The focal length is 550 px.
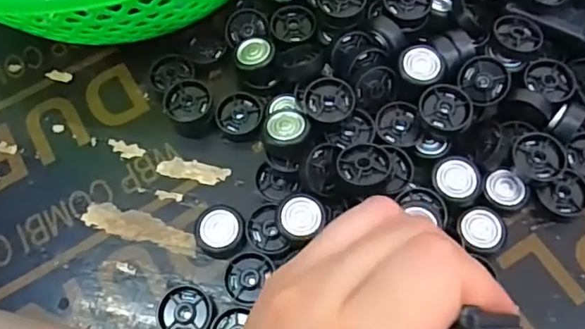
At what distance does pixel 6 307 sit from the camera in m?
0.258

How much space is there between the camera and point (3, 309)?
10.13 inches

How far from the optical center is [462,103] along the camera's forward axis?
26.6cm

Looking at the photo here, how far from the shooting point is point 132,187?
0.923ft

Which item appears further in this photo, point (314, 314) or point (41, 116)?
point (41, 116)

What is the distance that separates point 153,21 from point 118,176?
80 mm

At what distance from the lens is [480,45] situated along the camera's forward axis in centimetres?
28.4

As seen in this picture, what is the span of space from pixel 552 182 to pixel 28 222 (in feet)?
0.840

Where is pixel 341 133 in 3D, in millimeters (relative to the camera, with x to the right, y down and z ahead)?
(24, -15, 271)

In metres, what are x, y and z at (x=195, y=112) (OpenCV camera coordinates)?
(-0.050, -0.027, 0.281)

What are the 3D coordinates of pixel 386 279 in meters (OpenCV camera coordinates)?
(0.025, 0.030, 0.147)

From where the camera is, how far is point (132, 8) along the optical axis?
0.249m

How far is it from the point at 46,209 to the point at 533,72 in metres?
0.256

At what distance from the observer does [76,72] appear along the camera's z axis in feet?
1.018

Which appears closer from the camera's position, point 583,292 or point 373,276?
point 373,276

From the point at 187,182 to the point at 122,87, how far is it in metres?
0.069

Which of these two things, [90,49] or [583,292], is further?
[90,49]

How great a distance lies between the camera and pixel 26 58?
314 mm

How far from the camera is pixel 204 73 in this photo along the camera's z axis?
30.4 centimetres

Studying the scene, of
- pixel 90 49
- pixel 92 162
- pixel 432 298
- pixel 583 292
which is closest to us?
pixel 432 298

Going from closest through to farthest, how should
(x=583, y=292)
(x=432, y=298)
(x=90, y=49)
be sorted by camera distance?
(x=432, y=298) < (x=583, y=292) < (x=90, y=49)

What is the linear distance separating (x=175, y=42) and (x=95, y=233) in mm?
113

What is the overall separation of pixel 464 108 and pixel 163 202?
0.506 ft
